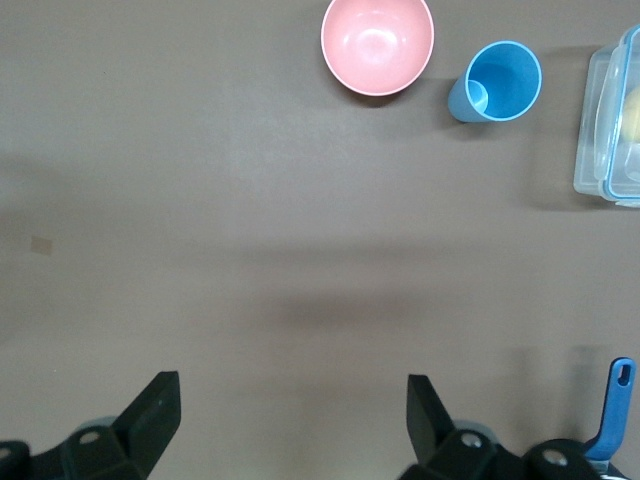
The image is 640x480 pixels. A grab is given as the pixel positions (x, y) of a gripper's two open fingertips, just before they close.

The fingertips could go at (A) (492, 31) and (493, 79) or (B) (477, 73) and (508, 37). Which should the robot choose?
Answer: A

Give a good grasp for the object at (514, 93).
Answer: [[466, 59], [498, 126]]

